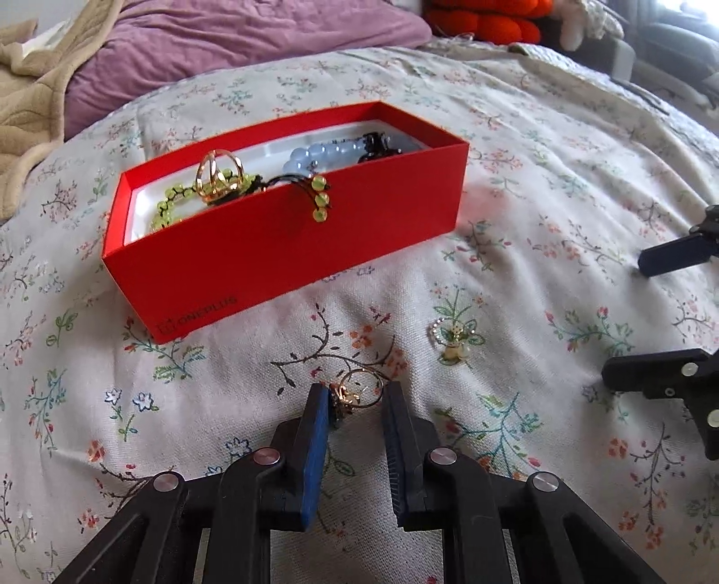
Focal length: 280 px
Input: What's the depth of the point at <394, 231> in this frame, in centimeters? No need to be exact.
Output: 16 centimeters
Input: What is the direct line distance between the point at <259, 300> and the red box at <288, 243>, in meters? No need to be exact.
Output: 0.03 meters
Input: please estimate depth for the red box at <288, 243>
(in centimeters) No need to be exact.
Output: 13 centimeters
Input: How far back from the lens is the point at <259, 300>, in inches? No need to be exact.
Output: 6 inches
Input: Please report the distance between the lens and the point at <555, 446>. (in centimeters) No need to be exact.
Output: 10 centimeters
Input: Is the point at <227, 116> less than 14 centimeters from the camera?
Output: Nope
